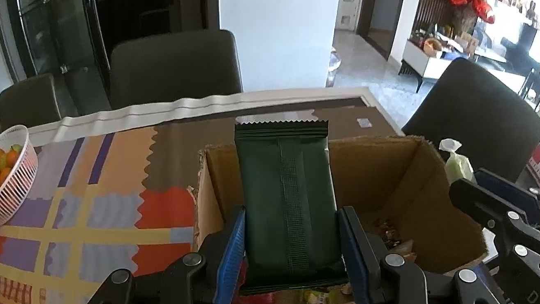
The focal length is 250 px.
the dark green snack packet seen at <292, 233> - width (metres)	0.042
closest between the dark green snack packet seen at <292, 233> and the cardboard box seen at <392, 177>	dark green snack packet
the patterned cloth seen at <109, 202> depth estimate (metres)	0.322
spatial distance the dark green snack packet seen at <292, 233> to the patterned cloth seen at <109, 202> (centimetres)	36.6
